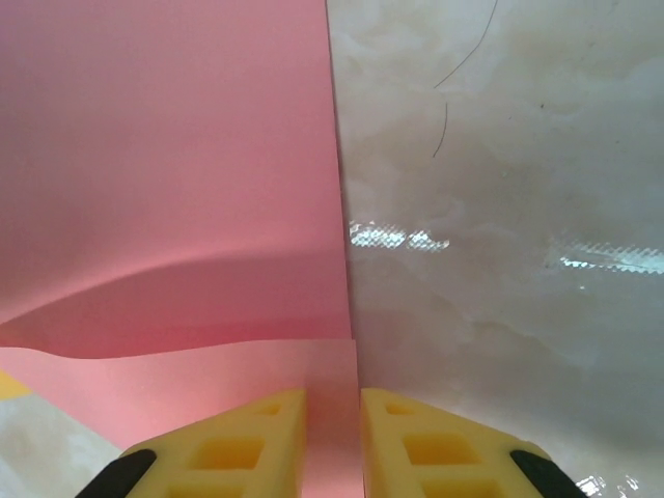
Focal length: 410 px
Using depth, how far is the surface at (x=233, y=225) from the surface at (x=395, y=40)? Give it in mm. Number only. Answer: 71
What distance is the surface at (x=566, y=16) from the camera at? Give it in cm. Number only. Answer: 9.8
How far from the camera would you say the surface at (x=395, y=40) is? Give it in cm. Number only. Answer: 11.1
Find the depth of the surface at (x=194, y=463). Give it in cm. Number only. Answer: 6.4
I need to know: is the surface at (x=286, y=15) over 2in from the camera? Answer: Yes.
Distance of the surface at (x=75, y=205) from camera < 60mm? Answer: No.
